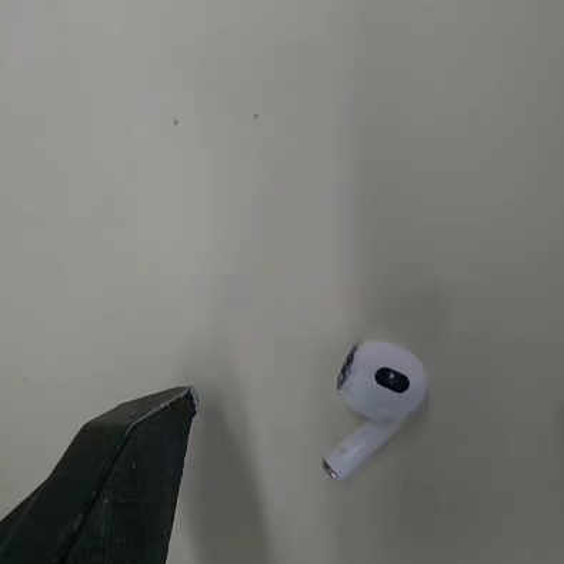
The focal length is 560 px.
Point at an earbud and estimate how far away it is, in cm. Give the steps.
Position in the image: (381, 381)
Endpoints: (336, 477), (399, 349)
Apparent span = sqrt((399 - 336)**2 + (477 - 349)**2) = 143 px
Physical span ~ 2.9 cm
Distance = focal length * physical span / apparent span = 560 * 2.9 / 143 = 11.4 cm
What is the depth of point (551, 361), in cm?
11.4
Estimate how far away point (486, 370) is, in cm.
11.2
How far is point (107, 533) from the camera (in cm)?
6.6
